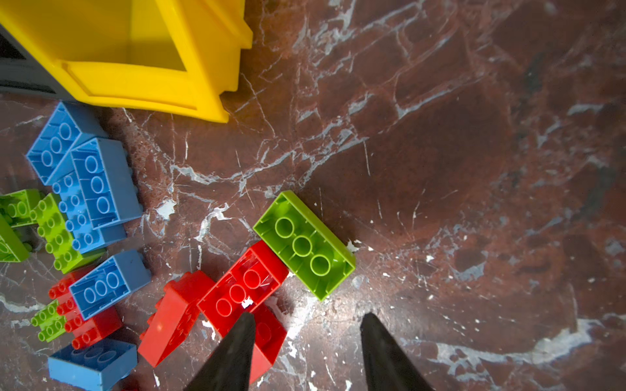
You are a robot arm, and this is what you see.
Q1. Say the yellow container @ (151, 54) is blown leftward. Does it drift toward the edge or the middle of the image?
A1. the edge

Q2. Which way would a fan aimed from the lime green lego @ (303, 242) at the blue brick @ (72, 126) push the air, left or right as seen by the camera?
A2. left

Q3. Should a rope on the yellow container @ (151, 54) be pulled leftwards to centre it in the frame?
A3. no

Q4. With x increasing to the right across the image, is the x-coordinate of the blue brick @ (72, 126) greater than that of the lime green lego @ (303, 242)?
A4. no

